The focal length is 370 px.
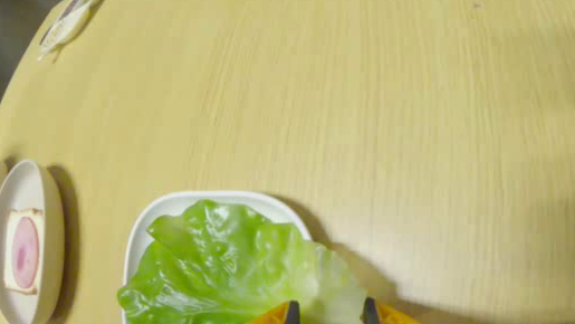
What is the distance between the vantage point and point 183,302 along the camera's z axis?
0.574 feet

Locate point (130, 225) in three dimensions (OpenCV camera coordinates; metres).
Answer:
(-0.123, 0.055, 0.263)

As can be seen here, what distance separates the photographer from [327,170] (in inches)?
7.84

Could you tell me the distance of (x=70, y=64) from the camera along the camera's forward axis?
1.502ft

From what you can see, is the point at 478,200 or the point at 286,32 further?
the point at 286,32

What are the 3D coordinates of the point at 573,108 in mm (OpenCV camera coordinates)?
(147, -33, 146)

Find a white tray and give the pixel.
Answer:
(143,225)

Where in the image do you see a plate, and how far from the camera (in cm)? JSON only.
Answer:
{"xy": [47, 254], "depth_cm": 26.3}

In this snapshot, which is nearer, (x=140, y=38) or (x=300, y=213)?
(x=300, y=213)

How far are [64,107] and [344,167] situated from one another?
396mm

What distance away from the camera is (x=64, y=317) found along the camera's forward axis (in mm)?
279

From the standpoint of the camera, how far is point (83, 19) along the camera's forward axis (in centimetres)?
48.9

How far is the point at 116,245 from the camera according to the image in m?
0.265

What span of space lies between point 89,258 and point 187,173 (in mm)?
139

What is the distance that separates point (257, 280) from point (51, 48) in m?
0.593

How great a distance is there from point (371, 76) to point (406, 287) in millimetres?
137

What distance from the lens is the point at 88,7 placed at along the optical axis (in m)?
0.493

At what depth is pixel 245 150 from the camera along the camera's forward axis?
23.1cm

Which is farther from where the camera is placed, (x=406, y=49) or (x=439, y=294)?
(x=406, y=49)

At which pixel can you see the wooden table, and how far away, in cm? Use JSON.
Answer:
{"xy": [504, 120], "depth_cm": 16.3}
